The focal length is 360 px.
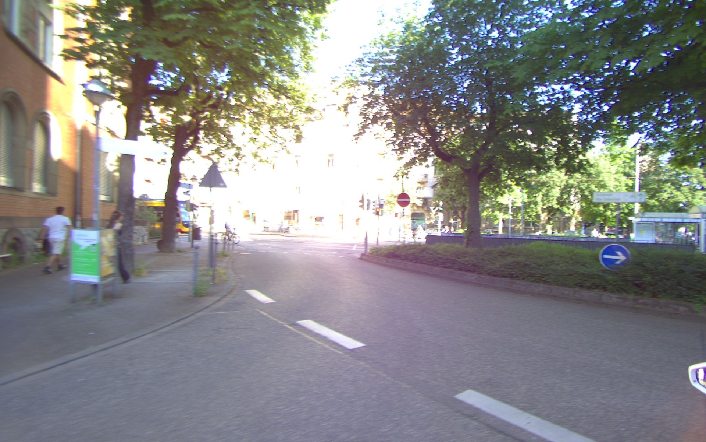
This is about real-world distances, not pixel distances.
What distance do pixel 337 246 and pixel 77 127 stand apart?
1413 cm

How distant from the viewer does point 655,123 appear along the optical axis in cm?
1238

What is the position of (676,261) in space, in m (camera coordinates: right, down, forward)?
(6.54, 0.75, 7.38)

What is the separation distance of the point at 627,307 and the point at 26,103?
16.7m

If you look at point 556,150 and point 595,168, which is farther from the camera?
point 595,168

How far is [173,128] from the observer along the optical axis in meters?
15.6

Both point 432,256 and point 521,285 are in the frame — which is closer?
point 521,285

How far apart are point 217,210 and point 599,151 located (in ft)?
170

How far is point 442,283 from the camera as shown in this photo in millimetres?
9554

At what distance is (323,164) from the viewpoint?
4960 cm

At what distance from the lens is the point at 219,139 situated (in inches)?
797

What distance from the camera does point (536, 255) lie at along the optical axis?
10208 mm

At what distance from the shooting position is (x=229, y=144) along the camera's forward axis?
2153cm

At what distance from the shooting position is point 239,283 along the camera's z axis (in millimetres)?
8772

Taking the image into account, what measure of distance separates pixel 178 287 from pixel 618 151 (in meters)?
49.0

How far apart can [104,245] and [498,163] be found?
46.8 ft

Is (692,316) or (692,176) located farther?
(692,176)

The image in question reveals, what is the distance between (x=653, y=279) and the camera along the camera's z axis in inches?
294

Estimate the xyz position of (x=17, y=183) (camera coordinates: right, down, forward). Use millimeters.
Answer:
(-9977, -1142, 10670)

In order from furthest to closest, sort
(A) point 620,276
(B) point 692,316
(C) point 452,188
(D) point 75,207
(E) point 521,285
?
(C) point 452,188 → (D) point 75,207 → (E) point 521,285 → (A) point 620,276 → (B) point 692,316

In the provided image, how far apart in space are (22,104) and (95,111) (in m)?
7.06

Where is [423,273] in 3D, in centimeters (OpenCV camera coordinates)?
(220, 155, 1171)

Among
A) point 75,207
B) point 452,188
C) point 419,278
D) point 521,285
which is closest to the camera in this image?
point 521,285
